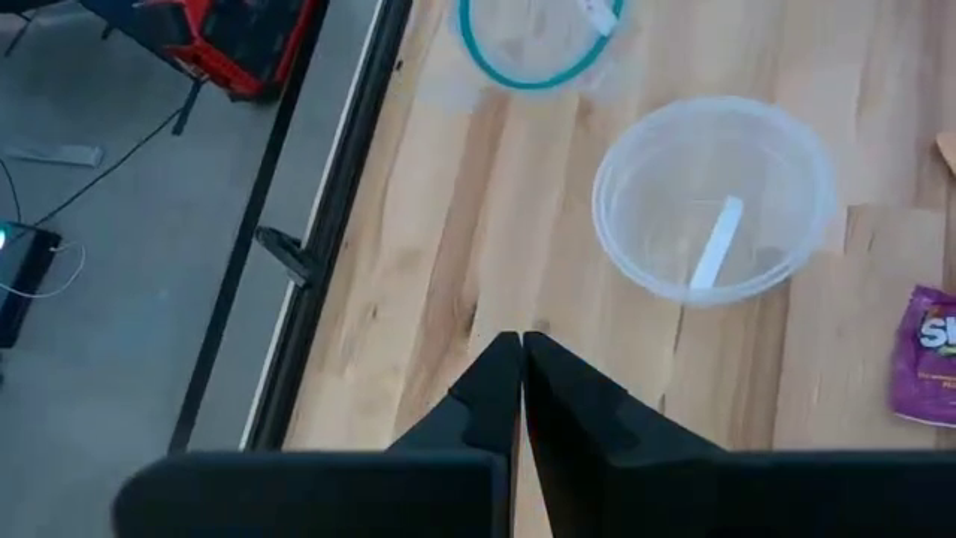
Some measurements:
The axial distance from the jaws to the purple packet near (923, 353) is 113 millimetres.
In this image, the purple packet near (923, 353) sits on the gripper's right.
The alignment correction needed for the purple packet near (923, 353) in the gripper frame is 208 millimetres to the right and 63 millimetres down.
